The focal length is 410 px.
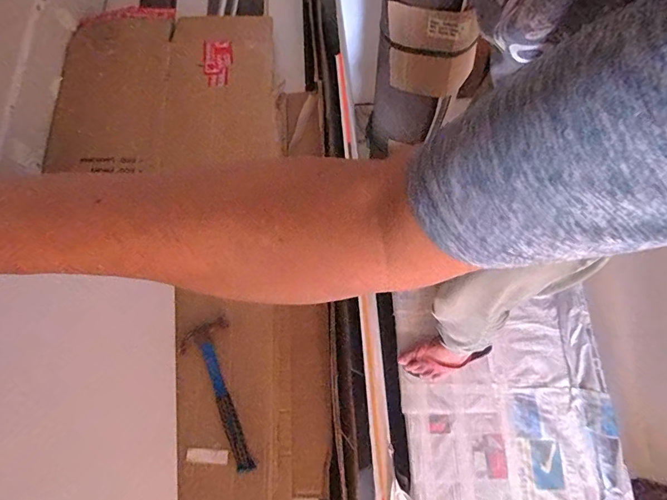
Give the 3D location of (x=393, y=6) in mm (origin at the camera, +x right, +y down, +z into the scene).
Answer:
(147, -598, 1003)

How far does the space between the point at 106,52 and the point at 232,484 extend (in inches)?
40.59

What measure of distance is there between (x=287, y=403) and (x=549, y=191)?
73.3cm

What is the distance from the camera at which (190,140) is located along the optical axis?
0.968m

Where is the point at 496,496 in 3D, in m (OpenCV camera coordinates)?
(0.424, 0.642, 1.064)

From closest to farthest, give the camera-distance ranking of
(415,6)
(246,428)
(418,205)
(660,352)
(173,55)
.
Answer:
(418,205) → (246,428) → (415,6) → (173,55) → (660,352)

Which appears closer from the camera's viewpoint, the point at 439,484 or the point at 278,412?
the point at 278,412

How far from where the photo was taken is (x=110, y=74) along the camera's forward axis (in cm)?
99.6

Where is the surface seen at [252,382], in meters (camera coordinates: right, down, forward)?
(-0.158, 0.258, 0.797)

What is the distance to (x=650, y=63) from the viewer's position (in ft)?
0.381

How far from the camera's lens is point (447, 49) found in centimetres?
102.2

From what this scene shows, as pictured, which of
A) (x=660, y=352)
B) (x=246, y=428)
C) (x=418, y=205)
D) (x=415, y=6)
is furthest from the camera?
(x=660, y=352)

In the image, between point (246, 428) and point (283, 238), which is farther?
point (246, 428)

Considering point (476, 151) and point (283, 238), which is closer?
point (476, 151)

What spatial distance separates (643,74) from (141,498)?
0.844 m

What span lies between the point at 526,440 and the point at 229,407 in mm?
820

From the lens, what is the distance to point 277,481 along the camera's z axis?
0.736m

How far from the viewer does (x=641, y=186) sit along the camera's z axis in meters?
0.130

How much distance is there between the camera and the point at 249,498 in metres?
0.714

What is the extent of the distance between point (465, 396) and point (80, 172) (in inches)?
44.58

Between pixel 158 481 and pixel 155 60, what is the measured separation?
0.952 metres

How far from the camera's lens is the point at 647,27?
0.119m

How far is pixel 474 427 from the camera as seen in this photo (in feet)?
3.699
